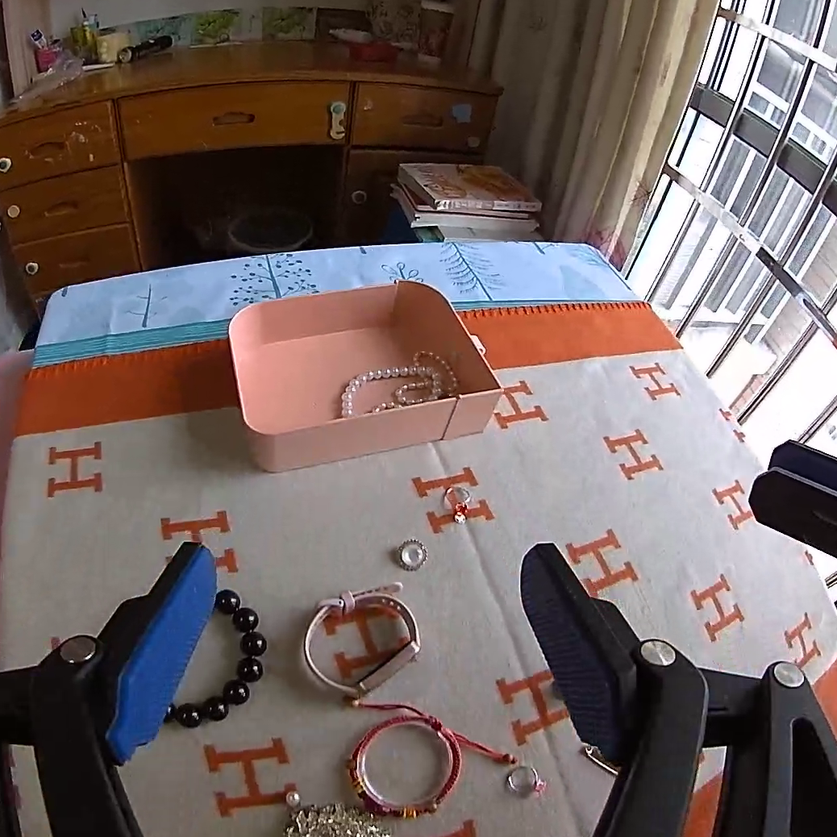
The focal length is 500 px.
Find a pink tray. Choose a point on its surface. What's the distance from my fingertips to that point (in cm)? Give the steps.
Where the fingertips would meet: pixel (361, 551), depth ≈ 13.1 cm
Pink tray: pixel (295, 351), depth ≈ 40.6 cm
Forward = object depth − fingertip depth = 40.6 − 13.1 = 27.5 cm
Right of the fingertips ≈ -5.5 cm
Down from the fingertips ≈ -9.3 cm
Total distance = √(forward² + right² + down²) = √(27.5² + (-5.5)² + (-9.3)²) = 29.5 cm
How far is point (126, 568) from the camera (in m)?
0.283
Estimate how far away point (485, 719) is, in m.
0.246
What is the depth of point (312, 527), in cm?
31.5
